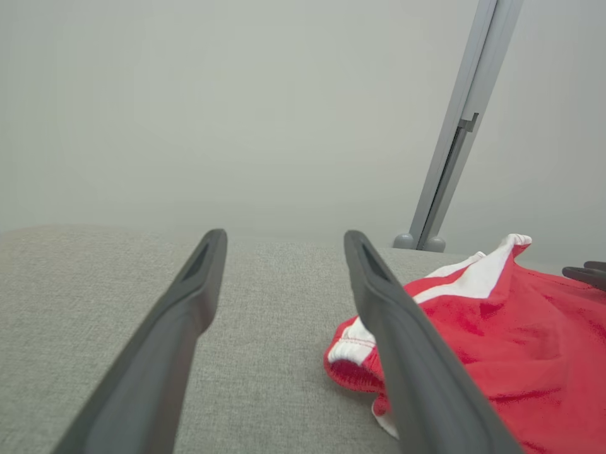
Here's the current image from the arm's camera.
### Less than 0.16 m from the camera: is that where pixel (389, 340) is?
yes

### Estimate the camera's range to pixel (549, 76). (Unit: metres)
Around 0.530 m.

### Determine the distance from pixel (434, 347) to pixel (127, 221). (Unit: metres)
It comes to 0.747 m.

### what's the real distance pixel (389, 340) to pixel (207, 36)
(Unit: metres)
About 0.588 m apart.

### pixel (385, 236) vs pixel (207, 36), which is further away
The farther one is pixel (385, 236).

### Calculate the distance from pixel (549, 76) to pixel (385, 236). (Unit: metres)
Somewhere around 0.411 m.

